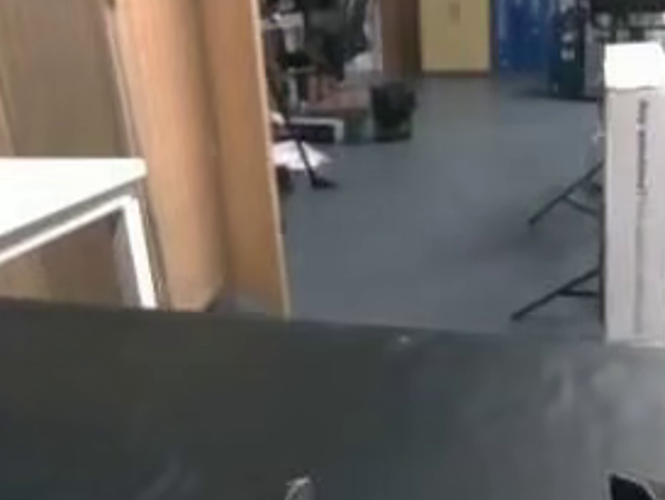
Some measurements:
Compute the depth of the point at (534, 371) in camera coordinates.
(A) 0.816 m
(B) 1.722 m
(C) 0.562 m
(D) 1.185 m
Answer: C
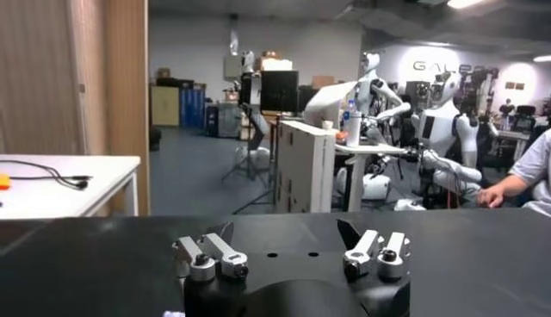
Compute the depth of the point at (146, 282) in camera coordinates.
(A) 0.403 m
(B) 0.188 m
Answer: A
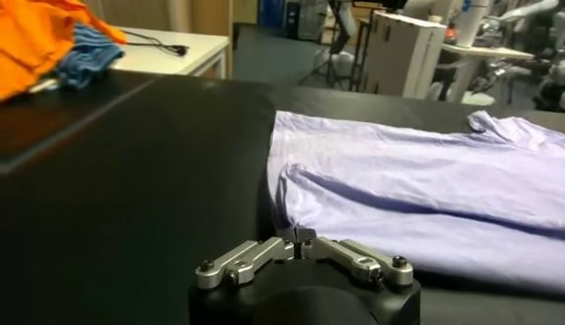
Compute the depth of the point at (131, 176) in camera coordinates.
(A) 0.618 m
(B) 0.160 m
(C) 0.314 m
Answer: C
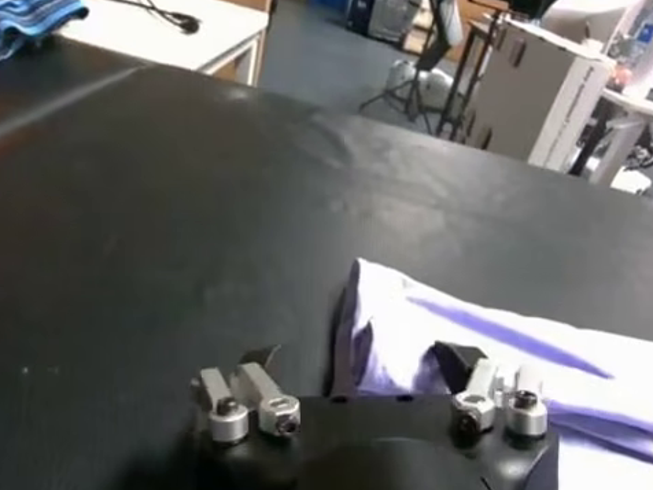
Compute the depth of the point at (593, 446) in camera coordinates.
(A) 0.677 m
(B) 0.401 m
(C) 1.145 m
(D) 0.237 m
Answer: D
